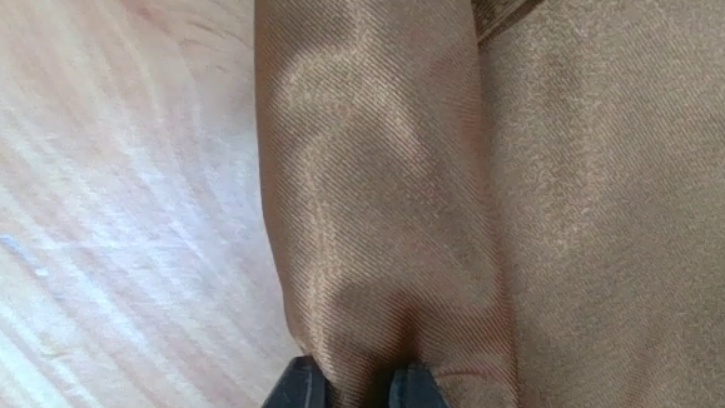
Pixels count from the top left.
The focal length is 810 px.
**Which of the spot at (321, 348) and the spot at (169, 387) is at the greater distance from the camera?**
The spot at (169, 387)

**In the actual world, the spot at (659, 322) is how far from the spot at (169, 387)?**
0.097 m

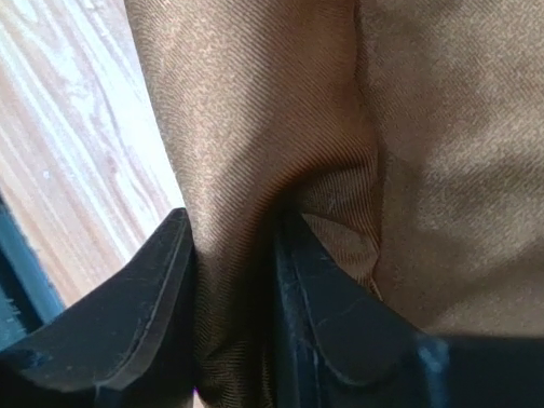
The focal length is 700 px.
**Which of the spot at (380, 138) and the spot at (249, 13) is at the greater distance from the camera?**
The spot at (380, 138)

**In the actual world, the spot at (69, 259) is how far from the spot at (67, 336)?**
0.169 m

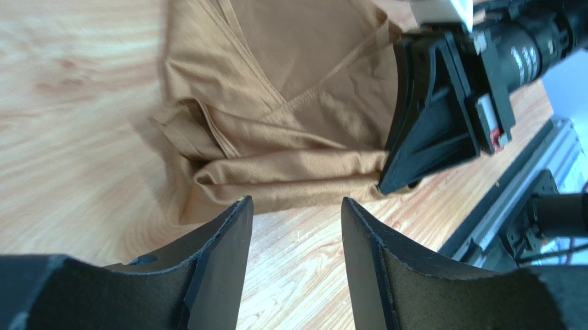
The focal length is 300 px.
**Which of the spot at (273, 122) and the spot at (248, 290) is at the greater distance from the camera?**
The spot at (273, 122)

**In the actual world, the spot at (440, 183) is how far from the napkin at pixel (290, 117)?**
0.205 m

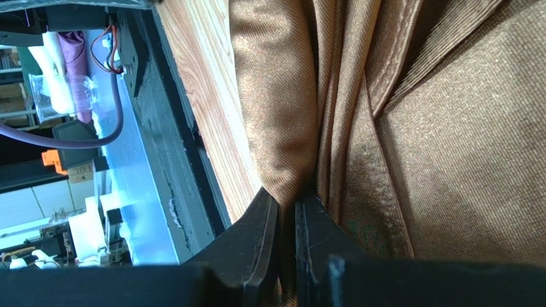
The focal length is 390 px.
**Which of the napkin at pixel (497, 158) and the spot at (212, 80) is at the greater distance from the camera?**
The spot at (212, 80)

**In the actual world, the napkin at pixel (497, 158) is how far from the spot at (33, 153)?**
4.783 m

